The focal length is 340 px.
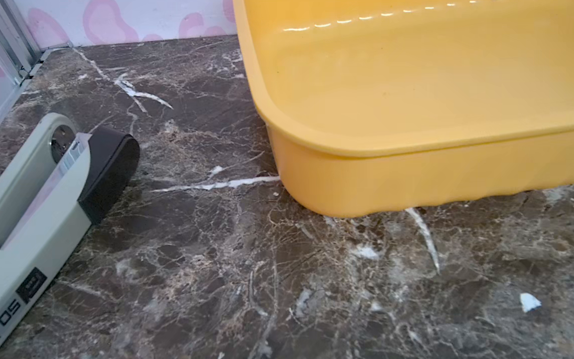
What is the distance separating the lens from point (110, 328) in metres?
0.17

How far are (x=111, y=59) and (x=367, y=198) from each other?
30.4cm

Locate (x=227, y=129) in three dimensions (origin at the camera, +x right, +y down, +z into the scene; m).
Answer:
(-0.047, -0.034, 0.265)

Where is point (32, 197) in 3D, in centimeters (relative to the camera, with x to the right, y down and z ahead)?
(-15.8, 1.1, 20.1)

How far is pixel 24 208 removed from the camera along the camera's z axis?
0.20m

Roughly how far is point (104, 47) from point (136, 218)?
23.8 centimetres

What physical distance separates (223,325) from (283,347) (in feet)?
0.11

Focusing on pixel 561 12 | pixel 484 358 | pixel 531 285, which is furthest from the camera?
pixel 561 12

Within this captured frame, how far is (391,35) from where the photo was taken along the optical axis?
1.065 feet

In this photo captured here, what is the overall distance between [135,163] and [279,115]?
13.0 centimetres

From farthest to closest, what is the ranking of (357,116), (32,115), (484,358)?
(32,115), (357,116), (484,358)

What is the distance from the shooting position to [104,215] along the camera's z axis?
21.2 centimetres

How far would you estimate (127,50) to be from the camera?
1.172 ft

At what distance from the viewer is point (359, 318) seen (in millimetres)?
167

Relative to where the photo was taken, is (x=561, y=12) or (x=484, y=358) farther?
(x=561, y=12)

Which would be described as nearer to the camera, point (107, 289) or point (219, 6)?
point (107, 289)

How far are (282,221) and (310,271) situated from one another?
36mm

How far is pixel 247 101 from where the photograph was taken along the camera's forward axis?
0.941 feet

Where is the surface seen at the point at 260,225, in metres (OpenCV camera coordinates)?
(-0.017, 0.027, 0.206)

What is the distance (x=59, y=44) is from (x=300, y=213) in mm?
382

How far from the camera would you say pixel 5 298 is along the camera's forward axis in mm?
155

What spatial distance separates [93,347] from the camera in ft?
0.53

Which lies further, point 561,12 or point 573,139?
point 561,12
